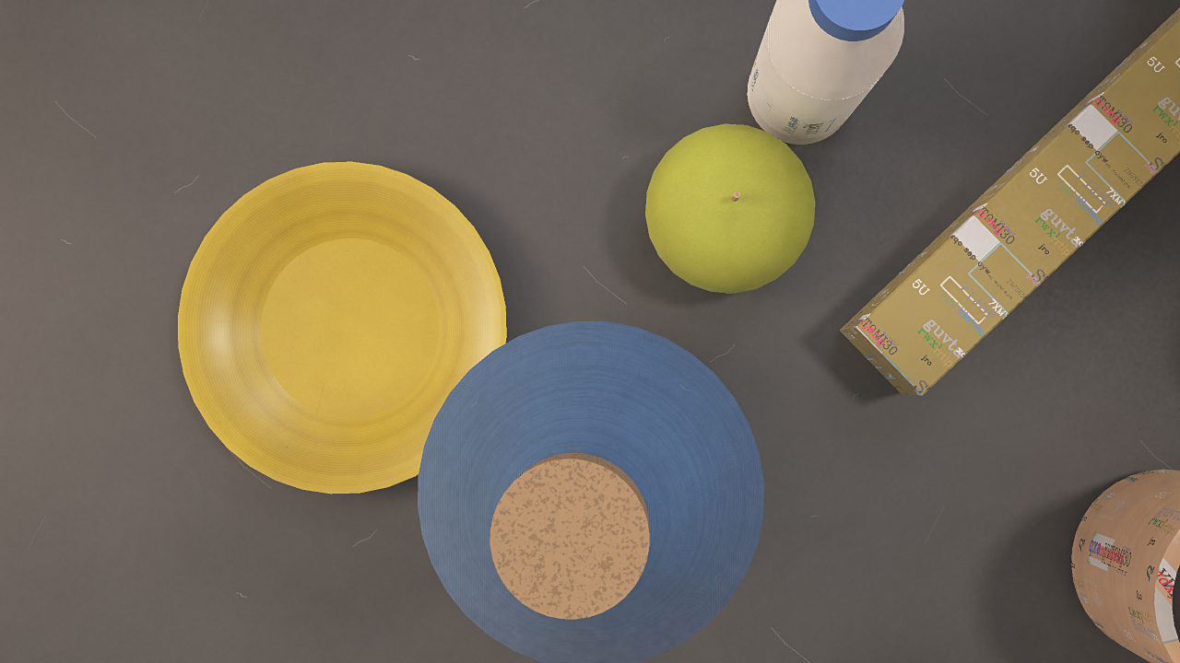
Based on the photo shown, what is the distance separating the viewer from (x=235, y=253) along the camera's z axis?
1.743 feet

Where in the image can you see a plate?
(336, 323)

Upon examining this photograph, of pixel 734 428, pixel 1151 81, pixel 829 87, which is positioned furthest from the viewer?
pixel 1151 81

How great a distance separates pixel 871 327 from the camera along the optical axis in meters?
0.488

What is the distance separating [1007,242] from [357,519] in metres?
0.305

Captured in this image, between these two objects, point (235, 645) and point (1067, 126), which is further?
point (235, 645)

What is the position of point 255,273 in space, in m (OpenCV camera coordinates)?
(-0.150, -0.026, 0.536)

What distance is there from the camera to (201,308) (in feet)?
1.734

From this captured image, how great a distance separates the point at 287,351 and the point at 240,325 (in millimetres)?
24

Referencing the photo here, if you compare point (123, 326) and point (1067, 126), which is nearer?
point (1067, 126)

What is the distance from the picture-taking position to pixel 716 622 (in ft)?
1.740

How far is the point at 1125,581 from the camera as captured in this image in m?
0.460

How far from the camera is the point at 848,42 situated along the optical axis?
403mm

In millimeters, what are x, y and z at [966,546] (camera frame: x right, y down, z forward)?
(166, 95, 526)

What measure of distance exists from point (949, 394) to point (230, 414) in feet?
1.040

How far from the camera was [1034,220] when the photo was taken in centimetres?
48.6

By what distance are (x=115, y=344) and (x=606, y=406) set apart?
0.357 m

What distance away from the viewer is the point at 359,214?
0.533 meters
